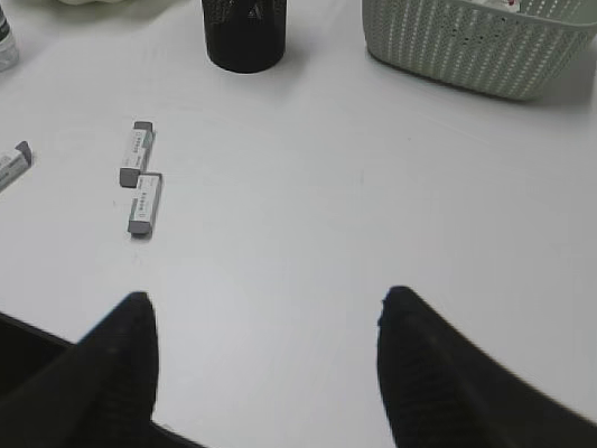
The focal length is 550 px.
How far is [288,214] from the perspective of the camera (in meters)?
0.410

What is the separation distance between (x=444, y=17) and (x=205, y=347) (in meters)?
0.318

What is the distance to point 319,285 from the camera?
0.375 m

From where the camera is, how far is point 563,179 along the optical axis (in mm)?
442

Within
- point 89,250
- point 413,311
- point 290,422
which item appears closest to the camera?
point 413,311

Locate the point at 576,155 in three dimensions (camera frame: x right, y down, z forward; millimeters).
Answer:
(225, -56, 459)

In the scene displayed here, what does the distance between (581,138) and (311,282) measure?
270 mm

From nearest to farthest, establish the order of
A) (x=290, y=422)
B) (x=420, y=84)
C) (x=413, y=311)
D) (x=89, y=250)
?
1. (x=413, y=311)
2. (x=290, y=422)
3. (x=89, y=250)
4. (x=420, y=84)

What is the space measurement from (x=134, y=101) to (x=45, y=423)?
17.30 inches

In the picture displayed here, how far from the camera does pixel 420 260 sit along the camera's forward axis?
391 millimetres

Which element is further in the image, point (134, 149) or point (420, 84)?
point (420, 84)

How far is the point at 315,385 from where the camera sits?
13.16 inches

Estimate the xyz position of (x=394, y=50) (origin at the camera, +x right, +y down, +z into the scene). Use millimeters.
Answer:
(87, -156, 500)

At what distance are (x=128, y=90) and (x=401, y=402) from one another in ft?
1.445

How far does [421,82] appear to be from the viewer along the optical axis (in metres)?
0.507

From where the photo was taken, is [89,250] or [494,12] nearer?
[89,250]

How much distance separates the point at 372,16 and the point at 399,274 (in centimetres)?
24.2

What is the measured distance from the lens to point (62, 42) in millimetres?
517

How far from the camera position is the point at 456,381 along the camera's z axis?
8.4cm

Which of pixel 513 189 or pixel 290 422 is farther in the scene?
pixel 513 189

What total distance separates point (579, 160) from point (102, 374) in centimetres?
45.6

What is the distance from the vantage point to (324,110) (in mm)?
479

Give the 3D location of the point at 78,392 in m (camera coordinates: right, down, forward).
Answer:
(-0.032, 0.024, 0.079)
